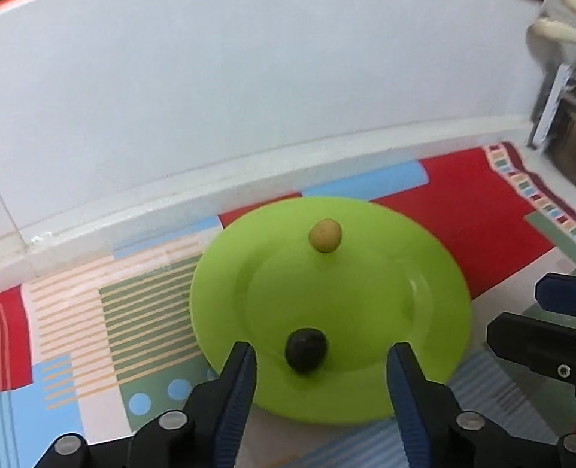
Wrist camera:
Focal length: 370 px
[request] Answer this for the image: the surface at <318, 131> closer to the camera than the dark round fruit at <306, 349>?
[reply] No.
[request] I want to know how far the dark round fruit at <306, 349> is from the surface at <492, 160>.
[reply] Roughly 39.3 cm.
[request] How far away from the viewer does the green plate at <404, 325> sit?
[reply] Roughly 26.5 cm.
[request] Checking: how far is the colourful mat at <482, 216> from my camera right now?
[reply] Roughly 37.1 cm.
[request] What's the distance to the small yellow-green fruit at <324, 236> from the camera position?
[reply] Roughly 31.3 cm.
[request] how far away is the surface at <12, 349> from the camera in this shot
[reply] Roughly 24.0 cm.
